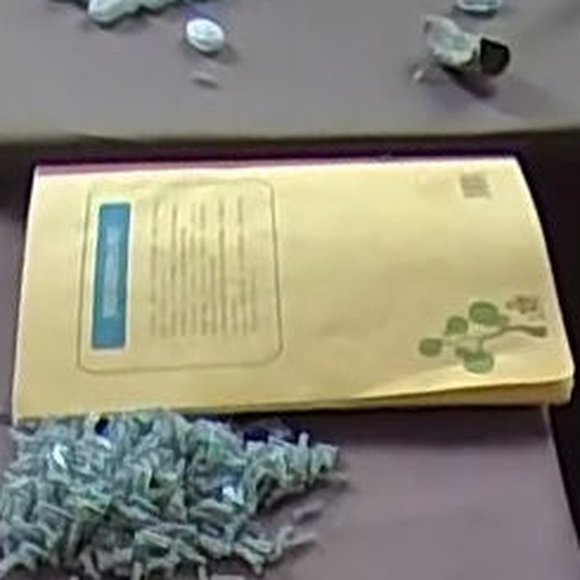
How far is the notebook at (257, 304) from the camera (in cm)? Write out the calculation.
Edge pixels: (17, 297), (555, 283)
Actual size ≈ 21.2 cm
Size in the image = √((555 - 17)² + (297 - 283)²) = 538 px
Focal length ≈ 1350 px
Distance = focal length × actual size / size in the image = 1350 × 21.2 / 538 = 53.2 cm
